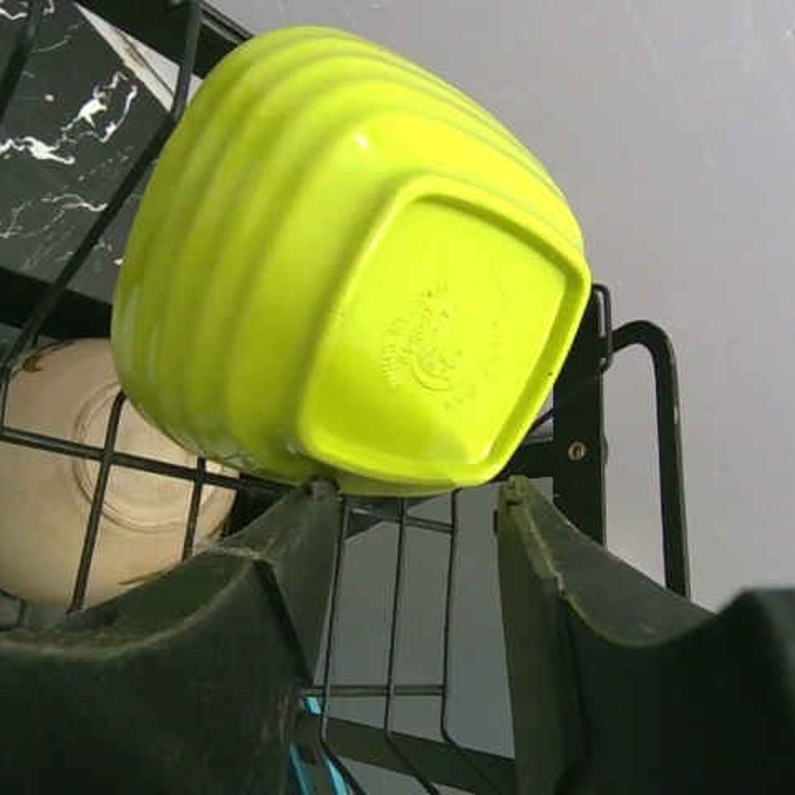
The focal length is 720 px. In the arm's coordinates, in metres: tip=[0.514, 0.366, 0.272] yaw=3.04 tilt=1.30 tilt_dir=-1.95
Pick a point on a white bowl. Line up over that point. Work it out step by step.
White bowl: pixel (32, 525)
Spot straight below the gripper: (412, 489)
Offset right in the image ≈ -0.023 m
Offset up in the image ≈ 0.010 m (measured in the arm's xy plane; from this camera angle, the point appears below the landing spot)
Image right, in the arm's axes = (cos(yaw), sin(yaw)) = (cos(3.04), sin(3.04)) = (-0.995, 0.101)
Image up, in the arm's axes = (-sin(yaw), cos(yaw)) = (-0.101, -0.995)
Move = offset right × image right + offset up × image up = -0.023 × (-0.995, 0.101) + 0.010 × (-0.101, -0.995) = (0.022, -0.012) m
Target = tip + move = (0.514, 0.366) + (0.022, -0.012) = (0.536, 0.354) m
Length of the move = √(0.022² + (-0.012)²) = 0.025 m
Lined up already (within 0.02 m)? 0.025 ≥ 0.02, so no
